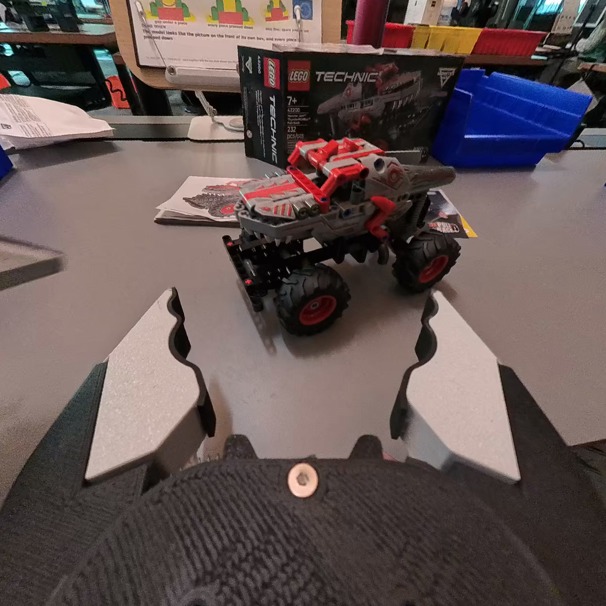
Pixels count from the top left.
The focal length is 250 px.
**Work out whether the open instruction booklet seen at (200, 200) or the point at (413, 2) is the more distant one.**
The point at (413, 2) sits farther back.

**how far between the point at (432, 383) and the open instruction booklet seen at (200, 200)**
About 35.3 cm, straight-line.

**Give me the direct distance from the point at (204, 101) to the point at (378, 394).**
Estimated: 61.1 cm.

